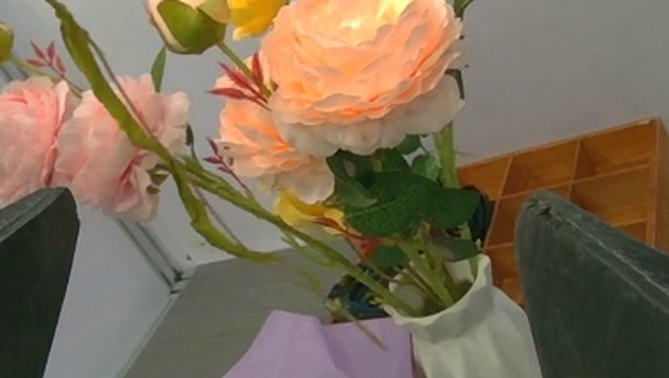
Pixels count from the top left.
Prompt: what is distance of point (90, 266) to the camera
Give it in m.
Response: Around 1.184 meters

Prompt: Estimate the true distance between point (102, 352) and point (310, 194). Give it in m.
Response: Around 0.957 meters

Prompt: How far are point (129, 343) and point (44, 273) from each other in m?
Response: Around 1.143 meters

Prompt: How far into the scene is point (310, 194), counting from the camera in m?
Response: Around 0.318 meters

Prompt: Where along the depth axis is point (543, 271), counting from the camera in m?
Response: Around 0.137 meters

